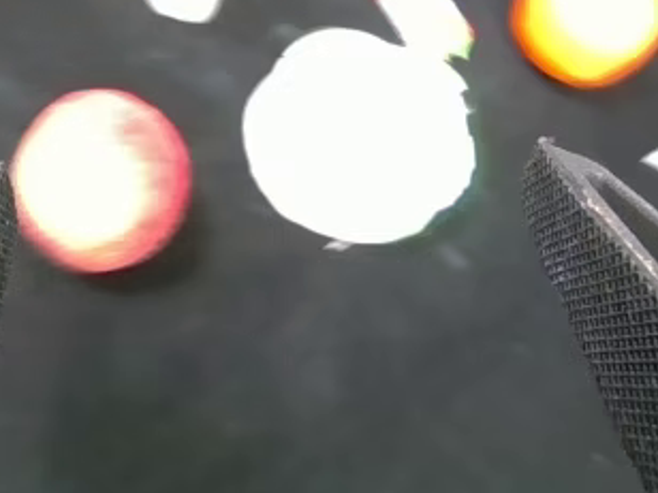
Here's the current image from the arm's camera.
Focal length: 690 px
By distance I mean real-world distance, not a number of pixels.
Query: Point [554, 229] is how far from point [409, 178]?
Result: Roughly 21.4 cm in a straight line.
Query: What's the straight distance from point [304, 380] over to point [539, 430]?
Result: Close to 11.6 cm.
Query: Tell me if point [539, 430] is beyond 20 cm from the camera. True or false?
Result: True.
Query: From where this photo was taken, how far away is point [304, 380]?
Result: Roughly 31.2 cm from the viewpoint.
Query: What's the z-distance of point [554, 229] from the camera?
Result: It's roughly 11.8 cm from the lens.
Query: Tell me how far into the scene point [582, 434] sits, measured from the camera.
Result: Roughly 35.4 cm from the viewpoint.
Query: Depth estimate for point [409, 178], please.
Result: Roughly 32.9 cm.
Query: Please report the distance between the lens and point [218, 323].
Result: Close to 30.6 cm.
